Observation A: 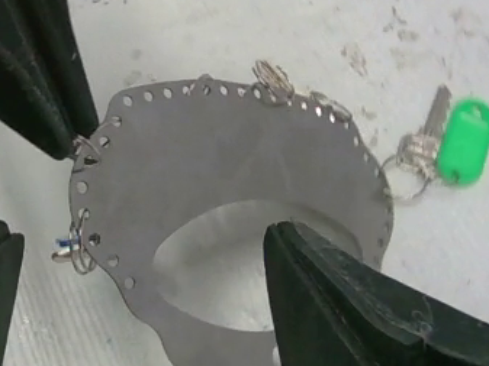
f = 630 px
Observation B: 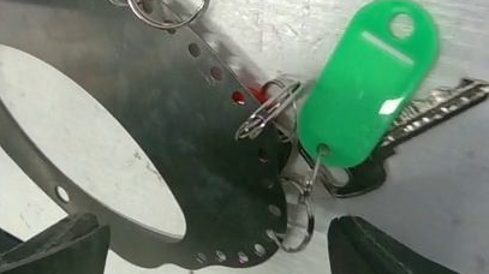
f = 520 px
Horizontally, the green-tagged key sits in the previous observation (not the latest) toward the right.
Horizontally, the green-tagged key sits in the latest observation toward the right.
